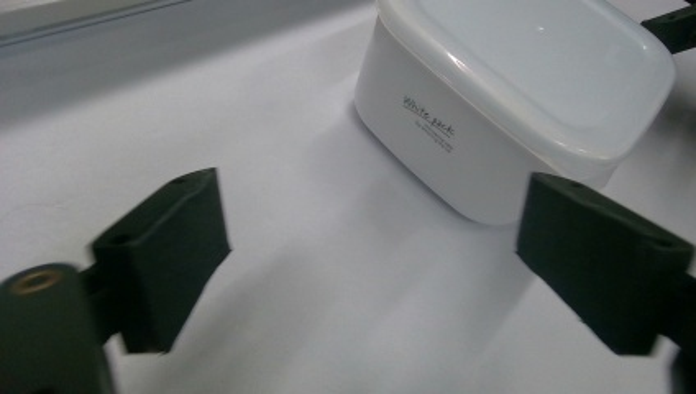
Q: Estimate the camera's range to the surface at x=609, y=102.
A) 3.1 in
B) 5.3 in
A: B
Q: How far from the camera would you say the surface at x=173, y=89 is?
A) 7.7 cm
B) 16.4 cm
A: B
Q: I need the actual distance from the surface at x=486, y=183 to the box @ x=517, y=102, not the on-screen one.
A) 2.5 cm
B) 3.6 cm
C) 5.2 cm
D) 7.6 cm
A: B
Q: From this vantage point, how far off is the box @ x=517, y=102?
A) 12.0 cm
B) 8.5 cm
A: A
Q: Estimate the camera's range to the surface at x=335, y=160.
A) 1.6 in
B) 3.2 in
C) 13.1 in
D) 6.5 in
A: D
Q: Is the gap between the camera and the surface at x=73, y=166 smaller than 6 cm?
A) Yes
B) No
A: B
